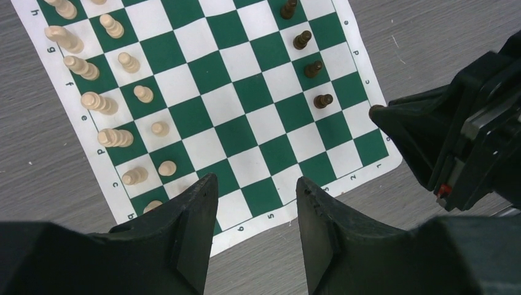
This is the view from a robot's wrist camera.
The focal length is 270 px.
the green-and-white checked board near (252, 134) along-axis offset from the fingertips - 121 mm.
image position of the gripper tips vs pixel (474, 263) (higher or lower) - Higher.
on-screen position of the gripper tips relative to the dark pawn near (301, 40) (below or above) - Below.
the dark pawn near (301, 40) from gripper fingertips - 202 mm.
